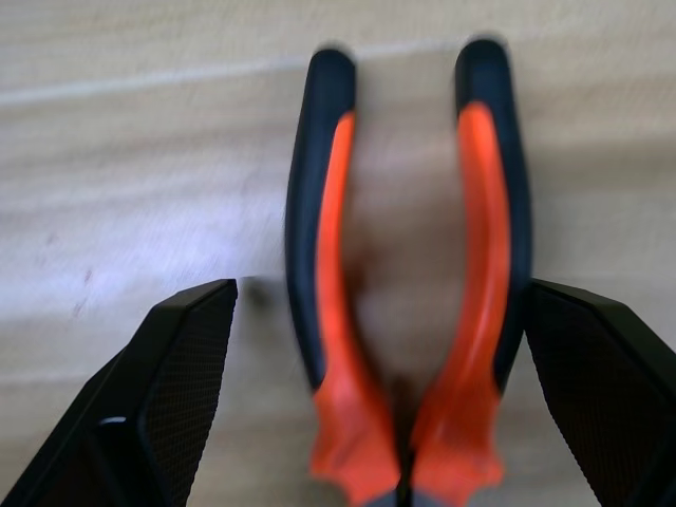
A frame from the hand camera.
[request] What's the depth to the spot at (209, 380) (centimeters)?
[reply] Roughly 8.1 centimeters from the viewpoint.
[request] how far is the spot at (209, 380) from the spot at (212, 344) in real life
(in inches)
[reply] Straight line: 0.3 inches.
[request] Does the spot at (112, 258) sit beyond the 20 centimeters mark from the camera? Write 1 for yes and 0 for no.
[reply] 0
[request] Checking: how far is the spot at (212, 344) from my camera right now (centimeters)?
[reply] 8.3 centimeters from the camera.
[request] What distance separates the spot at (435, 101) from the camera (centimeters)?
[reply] The camera is 11.2 centimeters from the spot at (435, 101).
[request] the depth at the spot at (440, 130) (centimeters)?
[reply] Roughly 11.1 centimeters.
